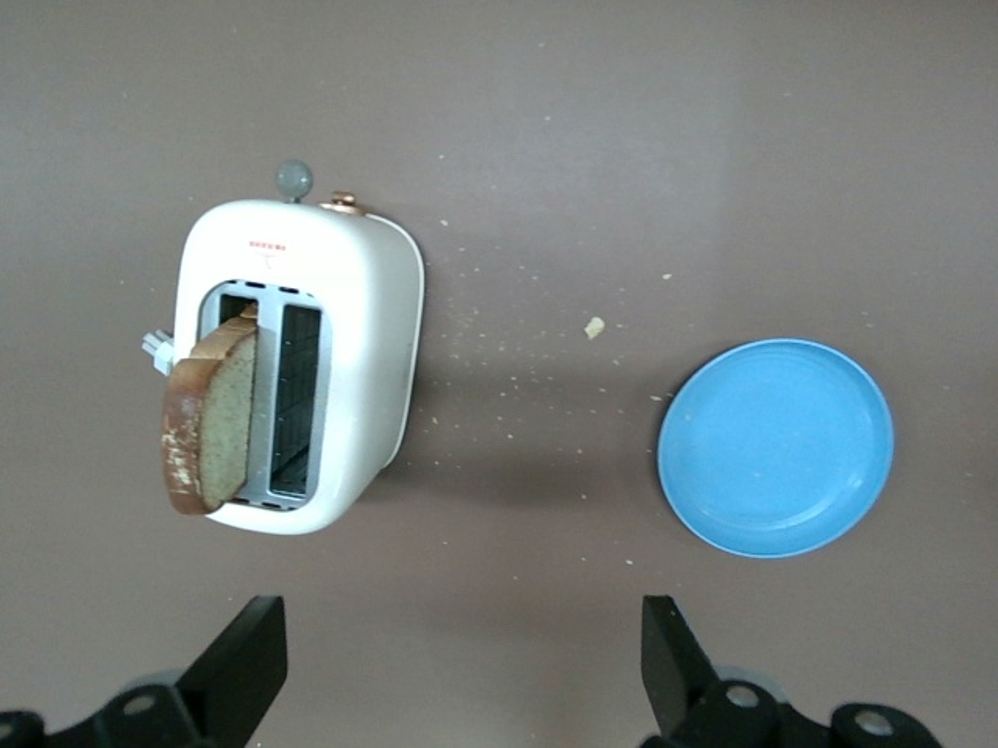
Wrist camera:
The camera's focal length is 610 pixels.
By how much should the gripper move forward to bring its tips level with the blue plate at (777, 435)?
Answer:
Close to 36.9 cm.
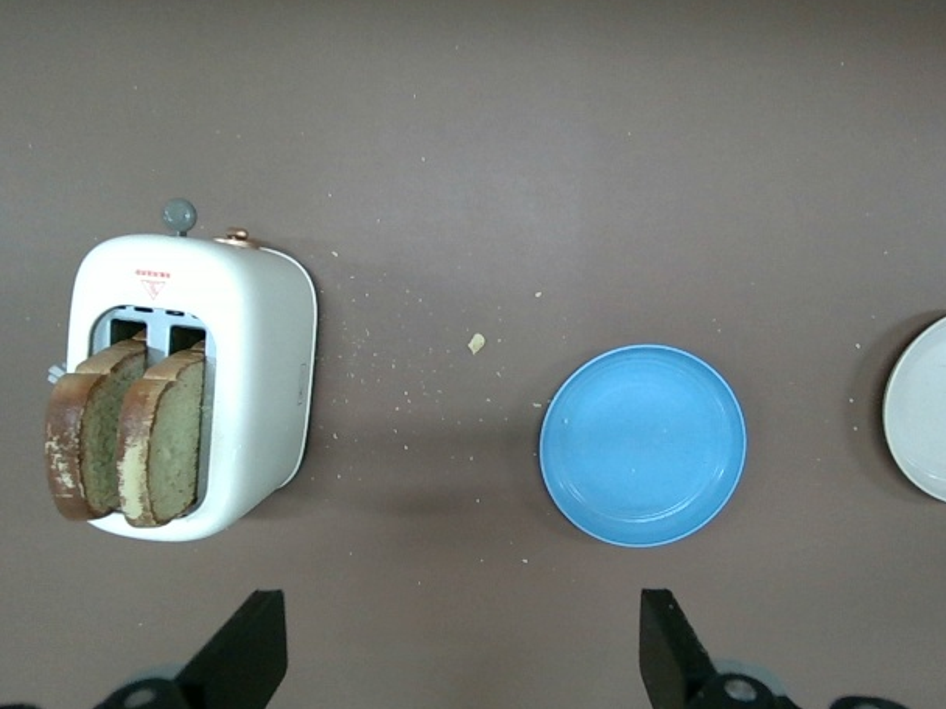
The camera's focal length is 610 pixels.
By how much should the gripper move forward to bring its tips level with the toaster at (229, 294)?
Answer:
Close to 26.2 cm.
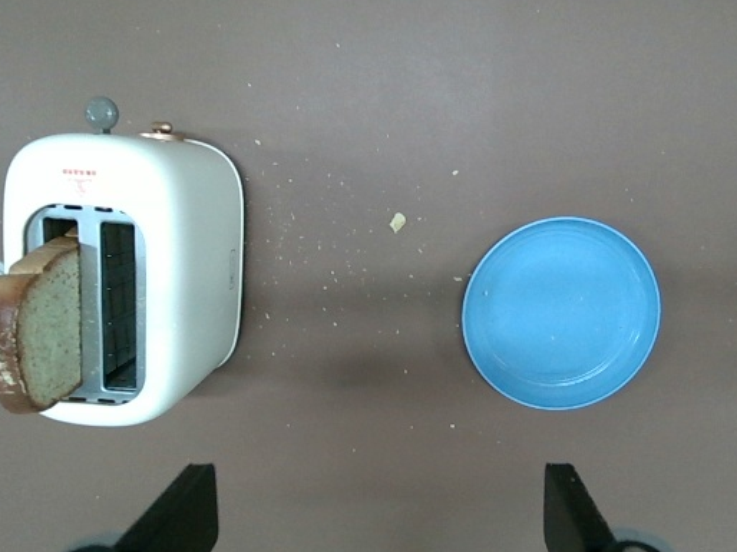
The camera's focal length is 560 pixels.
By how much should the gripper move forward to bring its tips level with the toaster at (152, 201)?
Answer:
Close to 24.0 cm.
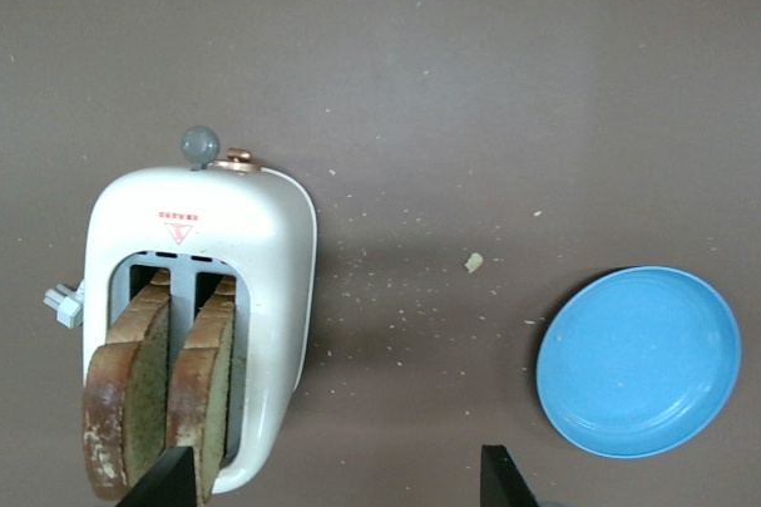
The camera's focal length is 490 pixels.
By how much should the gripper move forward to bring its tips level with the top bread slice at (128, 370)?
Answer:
Close to 8.4 cm.
